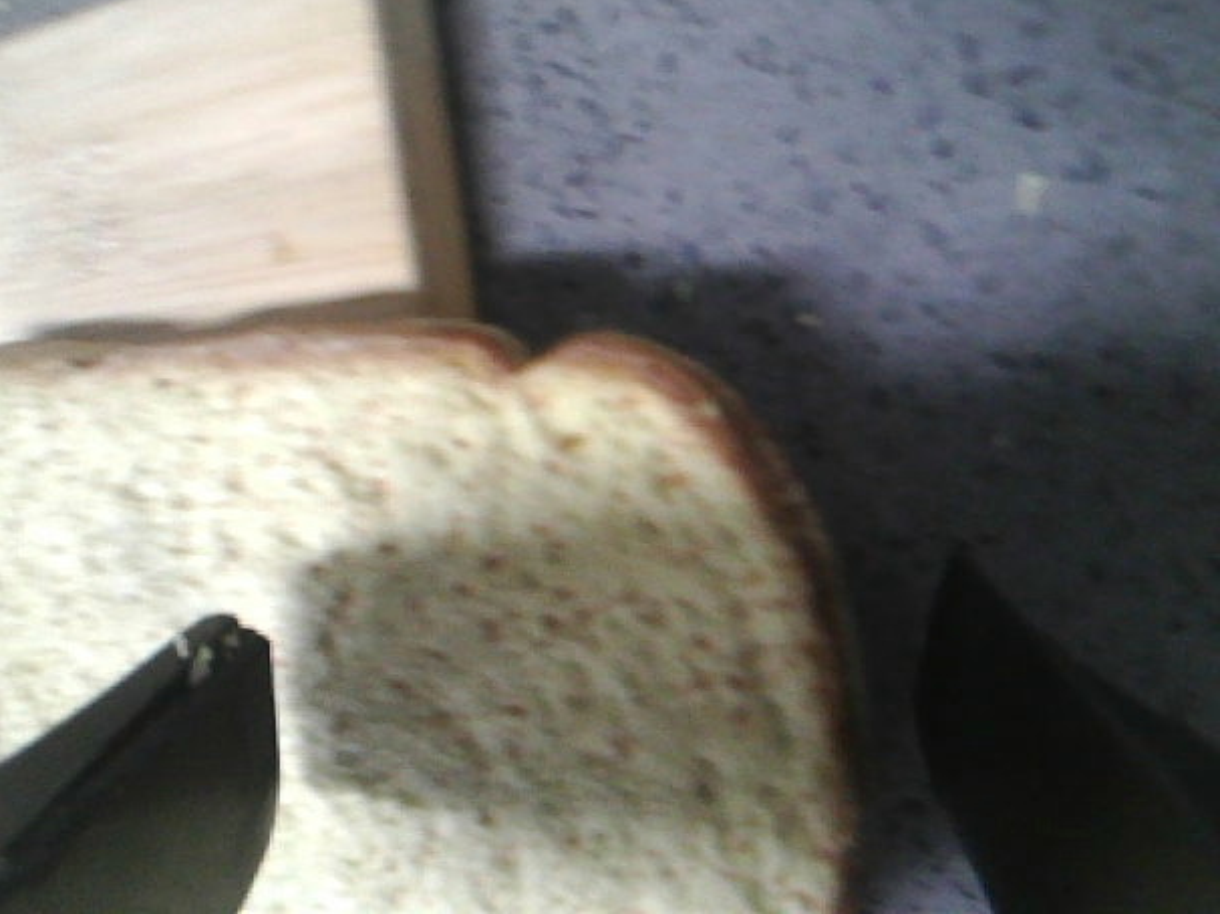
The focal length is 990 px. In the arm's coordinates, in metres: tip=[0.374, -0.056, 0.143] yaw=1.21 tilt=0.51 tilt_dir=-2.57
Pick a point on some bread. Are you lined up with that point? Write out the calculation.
Bread: at (538, 582)
Where the gripper would land: (599, 675)
Gap right in the image ≈ -0.007 m
Gap up in the image ≈ 0.010 m
Image right, in the arm's axes = (cos(yaw), sin(yaw)) = (cos(1.21), sin(1.21)) = (0.353, 0.936)
Image up, in the arm's axes = (-sin(yaw), cos(yaw)) = (-0.936, 0.353)
Move = gap right × image right + gap up × image up = -0.007 × (0.353, 0.936) + 0.010 × (-0.936, 0.353) = (-0.012, -0.003) m
New position = tip + move = (0.374, -0.056) + (-0.012, -0.003) = (0.362, -0.059) m
Distance to move = √((-0.012)² + (-0.003)²) = 0.012 m
Lined up (within 0.02 m)? 0.012 < 0.02, so yes
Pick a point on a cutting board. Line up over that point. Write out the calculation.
Cutting board: at (206, 149)
Where the gripper would land: (599, 675)
Gap right in the image ≈ -0.070 m
Gap up in the image ≈ 0.071 m
Image right, in the arm's axes = (cos(yaw), sin(yaw)) = (cos(1.21), sin(1.21)) = (0.353, 0.936)
Image up, in the arm's axes = (-sin(yaw), cos(yaw)) = (-0.936, 0.353)
Move = gap right × image right + gap up × image up = -0.070 × (0.353, 0.936) + 0.071 × (-0.936, 0.353) = (-0.091, -0.040) m
New position = tip + move = (0.374, -0.056) + (-0.091, -0.040) = (0.283, -0.096) m
Distance to move = √((-0.091)² + (-0.040)²) = 0.099 m
Lined up already (within 0.02 m)? 0.099 ≥ 0.02, so no
